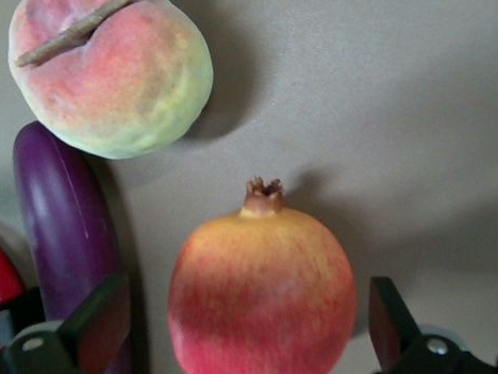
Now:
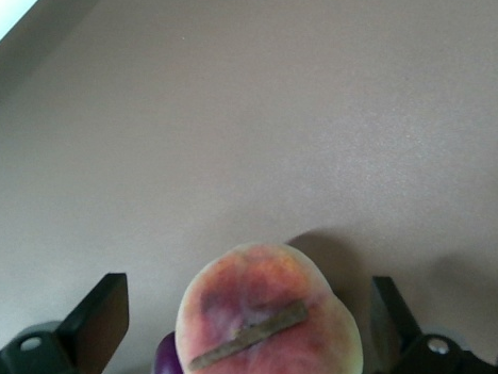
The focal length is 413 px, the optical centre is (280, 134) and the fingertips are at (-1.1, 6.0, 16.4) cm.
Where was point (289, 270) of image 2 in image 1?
out of view
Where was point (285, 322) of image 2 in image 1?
[115, 2]
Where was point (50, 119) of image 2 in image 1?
out of view
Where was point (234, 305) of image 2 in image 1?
[63, 6]
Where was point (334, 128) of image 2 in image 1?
out of view
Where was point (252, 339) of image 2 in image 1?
[82, 24]
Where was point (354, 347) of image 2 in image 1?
[195, 38]
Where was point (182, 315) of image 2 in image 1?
[9, 29]
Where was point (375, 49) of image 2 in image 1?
out of view
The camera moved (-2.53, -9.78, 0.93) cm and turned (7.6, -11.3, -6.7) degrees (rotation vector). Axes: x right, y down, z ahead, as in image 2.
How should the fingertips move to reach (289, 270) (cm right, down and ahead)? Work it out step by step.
Same point in image 1: out of view, so can't triangulate
Depth by eye: about 16.0 cm
Right of the camera = (x - centre x) * depth / focal length = (289 - 280) * 16.0 / 413 = 0.3 cm
Down from the camera = (y - centre y) * depth / focal length = (270 - 134) * 16.0 / 413 = 5.3 cm
From the fingertips = (right, down, depth) - fingertips = (0.3, 5.3, 16.0) - (-1.1, 6.0, 16.4) = (1.4, -0.7, -0.4) cm
Between the fingers? yes
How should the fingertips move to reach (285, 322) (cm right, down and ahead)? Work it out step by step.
Same point in image 1: (115, 2)
Lens distortion: small
Without the rotation = (115, 2) rotated by (-7.6, 11.3, 6.7) degrees = (219, 53)
Disparity in y = 53 - 322 = -269 px
Pixels from centre = 53 - 134 = -81 px
Depth = (focal length * move down - pixels from centre * move ahead) / disparity = (413 * (-9.78) - (-81) * 0.93) / (-269) = (-4039.14 - (-75.33)) / (-269) = -3963.81 / (-269) = 14.7 cm
Right of the camera = (x - centre x) * depth / focal length = (285 - 280) * 14.7 / 413 = 0.2 cm
Down from the camera = (y - centre y) * depth / focal length = (322 - 134) * 14.7 / 413 = 6.7 cm
From the fingertips = (right, down, depth) - fingertips = (0.2, 6.7, 14.7) - (-1.1, 6.0, 16.4) = (1.3, 0.7, -1.7) cm
Between the fingers? yes
